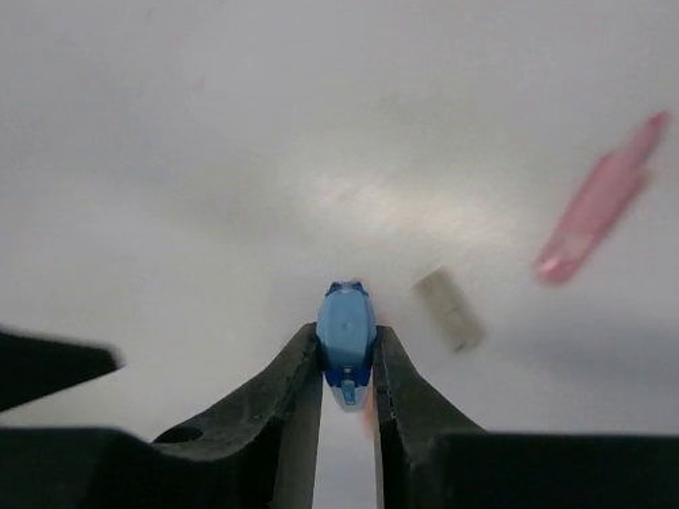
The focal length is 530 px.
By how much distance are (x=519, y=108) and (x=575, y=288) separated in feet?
0.39

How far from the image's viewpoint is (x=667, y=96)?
293 mm

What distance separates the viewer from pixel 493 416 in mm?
338

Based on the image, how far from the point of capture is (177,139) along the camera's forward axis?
457mm

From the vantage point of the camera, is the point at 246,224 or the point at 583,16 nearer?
the point at 583,16

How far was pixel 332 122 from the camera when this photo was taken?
1.280 feet

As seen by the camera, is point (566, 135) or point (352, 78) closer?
point (566, 135)

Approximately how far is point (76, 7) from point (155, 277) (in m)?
0.27

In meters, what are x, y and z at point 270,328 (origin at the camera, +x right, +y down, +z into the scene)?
(-0.053, 0.058, 0.416)

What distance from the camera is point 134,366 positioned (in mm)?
484

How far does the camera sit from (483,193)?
340mm

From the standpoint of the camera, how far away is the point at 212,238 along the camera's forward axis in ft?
1.45

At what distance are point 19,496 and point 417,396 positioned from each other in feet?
0.23

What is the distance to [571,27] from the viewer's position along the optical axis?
31.6cm

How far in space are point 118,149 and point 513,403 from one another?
39.7 cm

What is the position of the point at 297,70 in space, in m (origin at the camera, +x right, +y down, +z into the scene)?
(-0.031, -0.138, 0.403)

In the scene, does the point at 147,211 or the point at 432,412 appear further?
the point at 147,211
